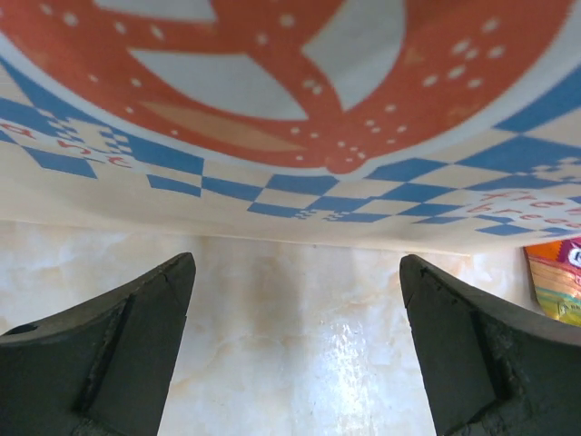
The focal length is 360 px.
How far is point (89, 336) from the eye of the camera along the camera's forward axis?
76 mm

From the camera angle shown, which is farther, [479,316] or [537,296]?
[537,296]

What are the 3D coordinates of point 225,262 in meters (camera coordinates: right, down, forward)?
(-0.036, 0.023, 0.186)

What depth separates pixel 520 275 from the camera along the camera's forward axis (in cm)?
23.1

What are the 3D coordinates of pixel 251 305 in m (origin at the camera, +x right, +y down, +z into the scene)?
(-0.023, 0.045, 0.185)

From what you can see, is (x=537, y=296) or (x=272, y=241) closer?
(x=272, y=241)

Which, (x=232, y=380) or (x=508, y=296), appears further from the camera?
(x=508, y=296)

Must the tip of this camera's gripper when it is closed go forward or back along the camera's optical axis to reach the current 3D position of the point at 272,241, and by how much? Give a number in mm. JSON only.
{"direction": "forward", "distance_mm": 45}

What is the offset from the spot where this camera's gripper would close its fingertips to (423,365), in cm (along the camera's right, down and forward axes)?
(4.4, 3.2, -2.6)

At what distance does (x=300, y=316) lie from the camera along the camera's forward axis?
0.190 meters

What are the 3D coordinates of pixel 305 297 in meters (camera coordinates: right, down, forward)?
(0.006, 0.043, 0.193)

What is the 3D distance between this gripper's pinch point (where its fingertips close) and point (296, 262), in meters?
0.047

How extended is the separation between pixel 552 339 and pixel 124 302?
98 millimetres

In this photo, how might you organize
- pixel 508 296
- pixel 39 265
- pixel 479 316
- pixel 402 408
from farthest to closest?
pixel 508 296, pixel 402 408, pixel 39 265, pixel 479 316

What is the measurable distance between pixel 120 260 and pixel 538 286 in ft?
0.819

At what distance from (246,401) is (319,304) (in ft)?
0.198

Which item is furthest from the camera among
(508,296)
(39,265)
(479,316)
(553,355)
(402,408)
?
(508,296)

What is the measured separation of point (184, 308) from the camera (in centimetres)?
13.9

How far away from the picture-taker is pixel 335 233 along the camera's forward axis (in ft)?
0.554

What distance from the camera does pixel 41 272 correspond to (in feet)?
0.539

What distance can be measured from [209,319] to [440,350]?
0.371 feet

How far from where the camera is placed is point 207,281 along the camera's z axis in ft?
0.597

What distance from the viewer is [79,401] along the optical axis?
7.3 cm

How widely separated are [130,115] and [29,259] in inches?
5.47

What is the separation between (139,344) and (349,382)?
12.7 cm

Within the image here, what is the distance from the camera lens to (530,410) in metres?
0.067

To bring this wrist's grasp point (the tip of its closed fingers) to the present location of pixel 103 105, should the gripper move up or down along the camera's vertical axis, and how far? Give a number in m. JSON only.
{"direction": "up", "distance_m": 0.040}
